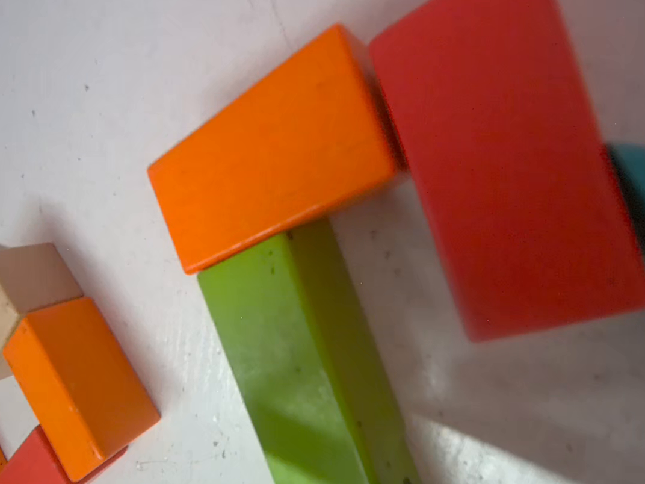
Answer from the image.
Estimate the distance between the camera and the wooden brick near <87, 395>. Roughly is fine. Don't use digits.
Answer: six inches
